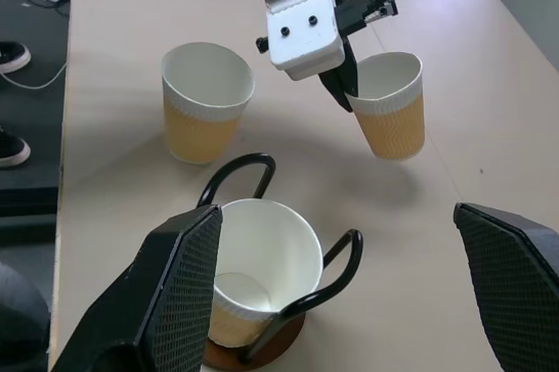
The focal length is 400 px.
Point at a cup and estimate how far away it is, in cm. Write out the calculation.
Location: (209, 83)
Edge pixels: (208, 43), (208, 161)
Span in pixels = 161 - 43 = 118 px
Physical span: about 10.0 cm
Depth = focal length * physical span / span in pixels = 400 * 10.0 / 118 = 33.9 cm
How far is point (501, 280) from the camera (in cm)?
8.2
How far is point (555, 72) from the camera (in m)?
0.74
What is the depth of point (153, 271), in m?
0.07
